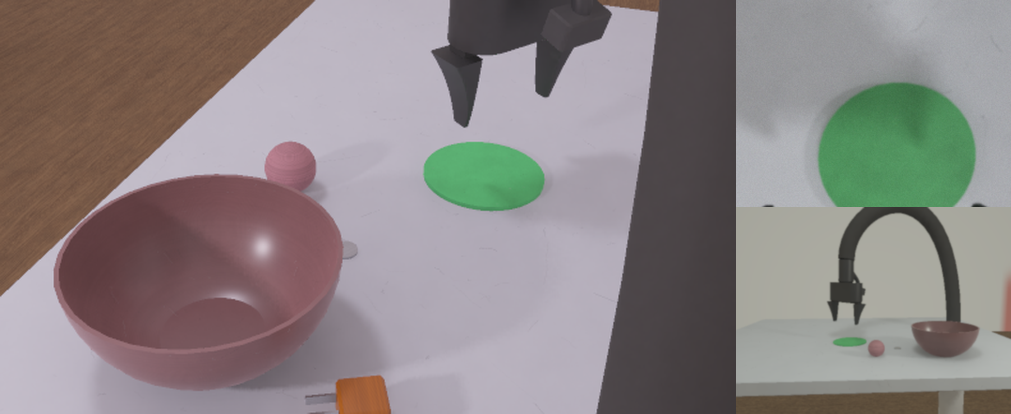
### What is the depth value of the coaster at (897, 157)? (in meters)
Along the camera's viewing axis, the coaster at (897, 157) is 0.14 meters out.

### What's the camera's distance to point (812, 180)? (in meters)
The camera is separated from point (812, 180) by 0.15 meters.

### Give the depth of point (773, 172) relative to the camera. (in meters)
Point (773, 172) appears at a camera distance of 0.15 meters.

### Give me the depth of point (835, 12). (in meters)
Point (835, 12) appears at a camera distance of 0.14 meters.

### What's the distance to point (966, 169) from the camera position? (in meters)
Along the camera's viewing axis, point (966, 169) is 0.14 meters out.

### What's the camera's distance to point (860, 134)? (in meters)
Point (860, 134) lies at roughly 0.14 meters from the camera.

### From where this photo was taken, how far away is point (829, 126)? (in meters)
Along the camera's viewing axis, point (829, 126) is 0.14 meters out.

